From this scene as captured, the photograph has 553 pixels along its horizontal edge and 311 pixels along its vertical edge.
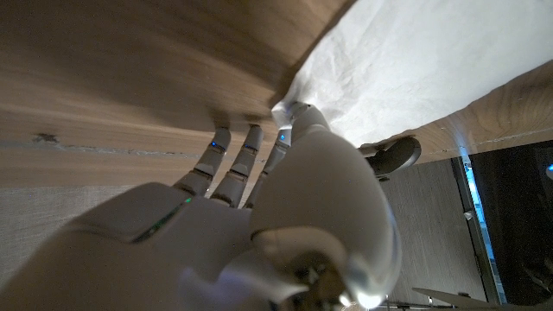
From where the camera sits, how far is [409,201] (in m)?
1.40

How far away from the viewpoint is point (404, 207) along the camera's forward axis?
4.626 feet

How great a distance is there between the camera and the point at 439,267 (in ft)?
4.23

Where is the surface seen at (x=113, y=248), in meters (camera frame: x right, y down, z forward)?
(-0.041, 0.020, 0.048)

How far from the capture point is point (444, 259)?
1.28 m

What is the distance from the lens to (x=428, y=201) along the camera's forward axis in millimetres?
1355

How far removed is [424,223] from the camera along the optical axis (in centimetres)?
135.0

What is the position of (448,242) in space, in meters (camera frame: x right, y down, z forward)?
(1.125, 0.495, 1.282)

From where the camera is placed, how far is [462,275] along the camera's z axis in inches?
48.85

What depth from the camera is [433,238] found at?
1319 mm

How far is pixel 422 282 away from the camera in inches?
51.77

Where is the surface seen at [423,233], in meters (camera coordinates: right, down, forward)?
(1.005, 0.463, 1.345)
